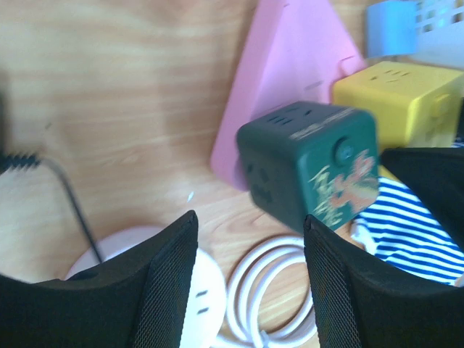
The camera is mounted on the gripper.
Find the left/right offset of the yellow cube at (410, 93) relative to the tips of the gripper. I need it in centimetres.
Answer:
Right by 9.1 centimetres
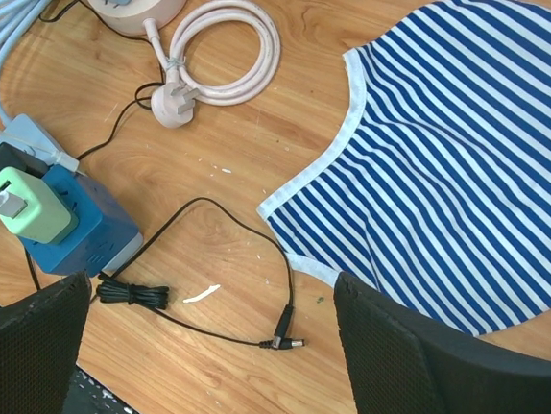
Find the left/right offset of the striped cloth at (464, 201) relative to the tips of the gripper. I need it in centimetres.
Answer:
Right by 17.5 centimetres
